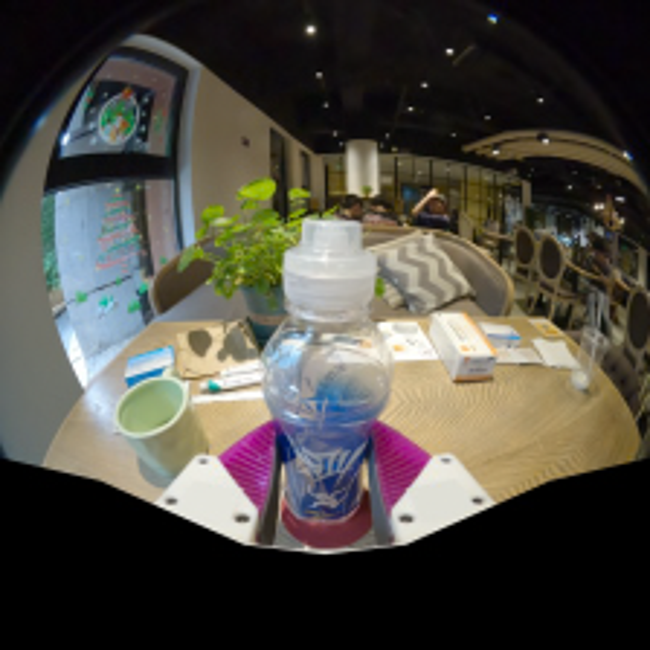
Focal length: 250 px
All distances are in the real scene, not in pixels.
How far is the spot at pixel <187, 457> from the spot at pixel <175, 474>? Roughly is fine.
roughly 3 cm
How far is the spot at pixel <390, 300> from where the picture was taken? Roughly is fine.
roughly 121 cm
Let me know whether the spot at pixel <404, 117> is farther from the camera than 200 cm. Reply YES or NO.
YES
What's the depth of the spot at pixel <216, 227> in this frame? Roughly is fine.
roughly 35 cm
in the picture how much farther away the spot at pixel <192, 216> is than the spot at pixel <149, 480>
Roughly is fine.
roughly 128 cm
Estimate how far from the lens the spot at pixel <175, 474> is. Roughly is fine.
roughly 21 cm
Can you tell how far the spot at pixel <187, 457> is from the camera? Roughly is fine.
roughly 22 cm
